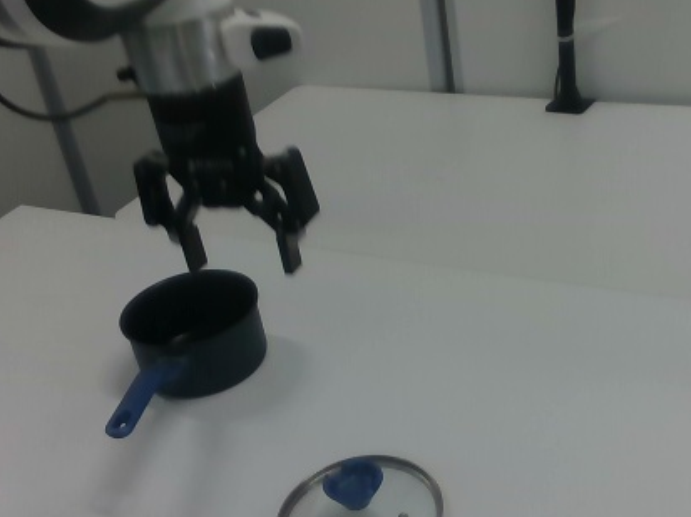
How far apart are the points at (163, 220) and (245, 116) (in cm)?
13.2
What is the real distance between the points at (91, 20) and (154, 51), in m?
0.082
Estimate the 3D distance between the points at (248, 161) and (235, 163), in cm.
1.2
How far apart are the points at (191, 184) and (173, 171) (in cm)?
2.3
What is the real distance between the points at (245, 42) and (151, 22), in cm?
7.0
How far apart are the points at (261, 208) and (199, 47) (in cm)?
13.5
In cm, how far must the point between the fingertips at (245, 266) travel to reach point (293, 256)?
5.5
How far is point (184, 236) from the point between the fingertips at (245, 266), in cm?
5.6
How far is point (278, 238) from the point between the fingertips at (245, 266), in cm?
5.8
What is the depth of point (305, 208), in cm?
81.6
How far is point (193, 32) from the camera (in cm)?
73.0
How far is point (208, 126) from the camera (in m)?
0.768
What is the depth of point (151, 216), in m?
0.855
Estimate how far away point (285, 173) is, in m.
0.790
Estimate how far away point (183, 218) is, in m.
0.846
